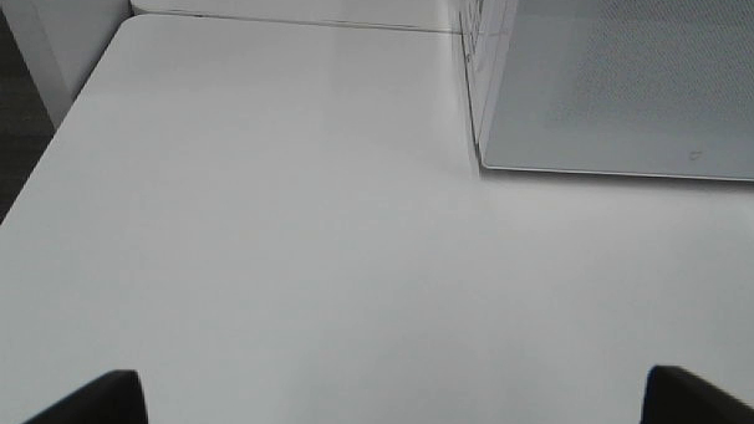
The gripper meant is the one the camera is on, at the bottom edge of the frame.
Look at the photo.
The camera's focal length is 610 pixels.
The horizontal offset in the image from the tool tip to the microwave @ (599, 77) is 146 mm right.
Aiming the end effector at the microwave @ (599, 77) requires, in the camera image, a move up.
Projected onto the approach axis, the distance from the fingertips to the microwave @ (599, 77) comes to 341 mm.
